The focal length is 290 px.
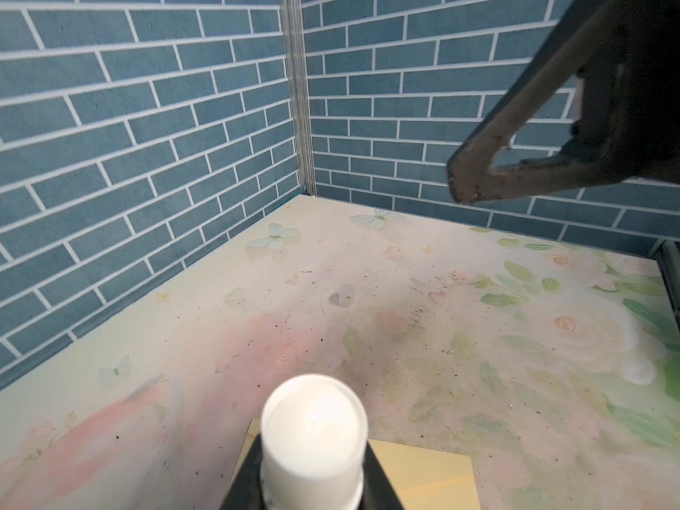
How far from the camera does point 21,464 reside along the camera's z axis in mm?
257

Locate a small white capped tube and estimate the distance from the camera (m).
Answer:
(315,436), 0.059 m

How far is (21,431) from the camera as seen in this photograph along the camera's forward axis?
0.937 feet

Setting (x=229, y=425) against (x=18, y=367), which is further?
(x=18, y=367)

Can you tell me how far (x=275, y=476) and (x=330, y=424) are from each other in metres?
0.015

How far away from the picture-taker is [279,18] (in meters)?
0.654

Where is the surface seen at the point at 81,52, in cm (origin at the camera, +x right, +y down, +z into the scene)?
(-34.9, -25.5, 36.9)

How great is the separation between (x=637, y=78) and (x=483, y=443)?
29.0 centimetres

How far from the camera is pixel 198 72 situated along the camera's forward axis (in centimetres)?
51.5

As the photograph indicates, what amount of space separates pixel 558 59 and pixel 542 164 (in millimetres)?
30

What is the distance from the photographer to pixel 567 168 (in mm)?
116

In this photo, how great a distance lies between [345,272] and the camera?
51.2cm

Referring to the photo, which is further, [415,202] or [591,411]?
[415,202]

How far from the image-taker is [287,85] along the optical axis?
0.714 meters

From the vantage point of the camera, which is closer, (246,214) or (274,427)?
(274,427)

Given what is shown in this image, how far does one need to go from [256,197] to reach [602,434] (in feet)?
2.241

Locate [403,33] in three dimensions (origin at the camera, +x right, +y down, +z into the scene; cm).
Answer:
(11.5, -38.5, 58.8)

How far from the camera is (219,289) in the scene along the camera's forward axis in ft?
1.590
